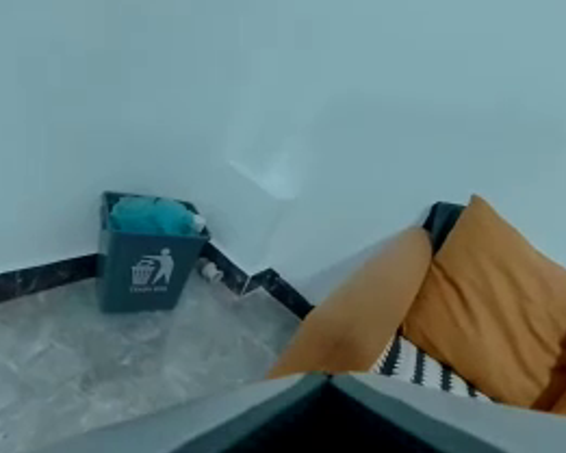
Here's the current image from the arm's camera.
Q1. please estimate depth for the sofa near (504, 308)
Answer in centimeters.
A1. Roughly 60.8 cm.

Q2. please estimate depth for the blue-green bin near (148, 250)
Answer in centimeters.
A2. Roughly 84.0 cm.

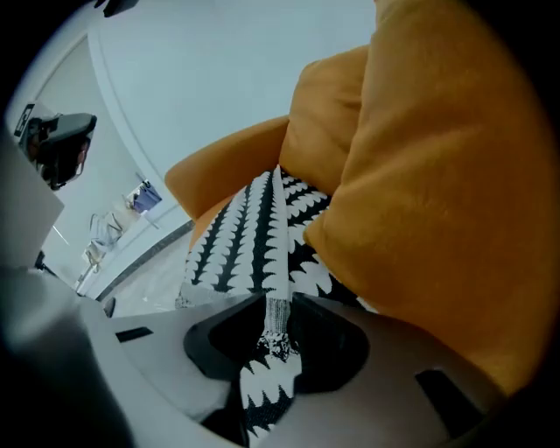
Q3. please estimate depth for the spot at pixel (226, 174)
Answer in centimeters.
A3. Roughly 41.5 cm.

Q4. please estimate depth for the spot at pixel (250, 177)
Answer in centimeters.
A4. Roughly 45.6 cm.

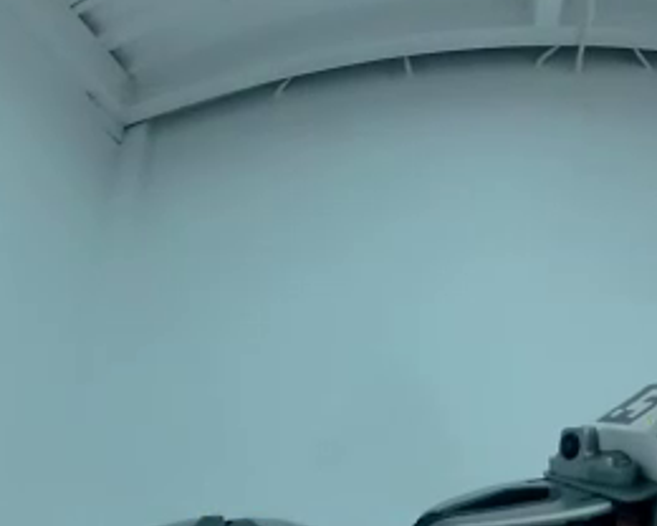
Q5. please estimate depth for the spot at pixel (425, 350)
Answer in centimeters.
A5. Roughly 135.2 cm.

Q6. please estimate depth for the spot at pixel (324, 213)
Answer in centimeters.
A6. Roughly 166.0 cm.

